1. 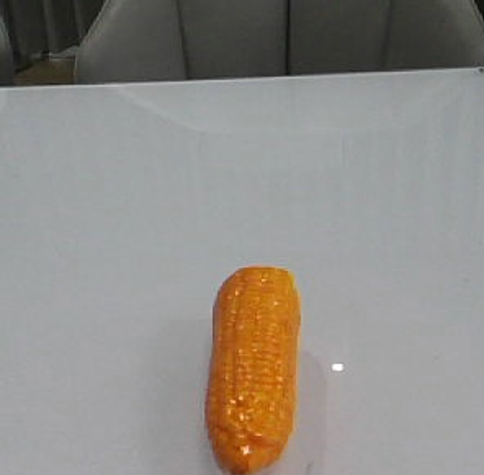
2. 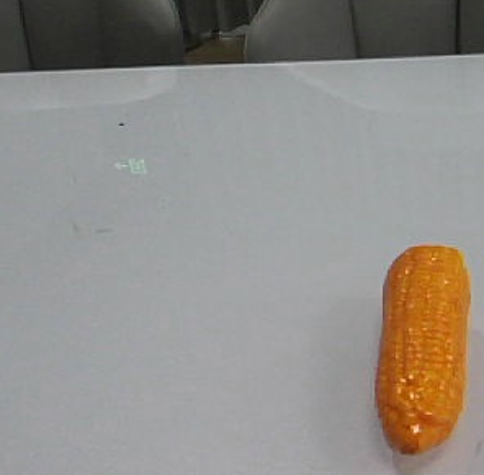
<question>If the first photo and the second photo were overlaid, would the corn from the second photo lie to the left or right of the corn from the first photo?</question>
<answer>right</answer>
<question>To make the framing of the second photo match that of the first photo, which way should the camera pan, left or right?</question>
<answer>right</answer>
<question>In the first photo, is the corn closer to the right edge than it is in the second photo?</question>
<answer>no</answer>
